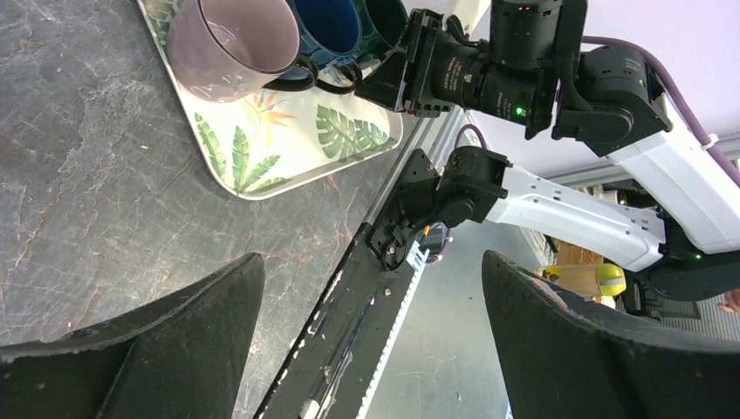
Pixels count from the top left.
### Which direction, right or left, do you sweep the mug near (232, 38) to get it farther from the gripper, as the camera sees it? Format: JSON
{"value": "left"}

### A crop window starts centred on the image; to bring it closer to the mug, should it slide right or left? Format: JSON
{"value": "left"}

